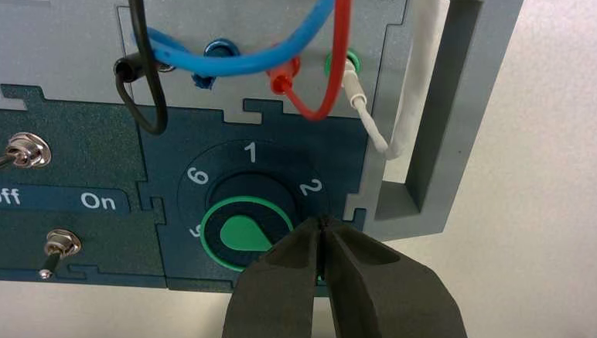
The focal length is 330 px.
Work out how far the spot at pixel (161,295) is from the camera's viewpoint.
31.8 centimeters or so.
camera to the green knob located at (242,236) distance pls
Looks like 14.5 centimeters.
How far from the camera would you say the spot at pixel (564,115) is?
That's 22.8 centimeters.
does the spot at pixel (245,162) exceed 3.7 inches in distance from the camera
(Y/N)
Y.
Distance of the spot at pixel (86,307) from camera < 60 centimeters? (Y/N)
Y.
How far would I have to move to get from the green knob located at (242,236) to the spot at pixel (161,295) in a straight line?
roughly 22.4 centimeters
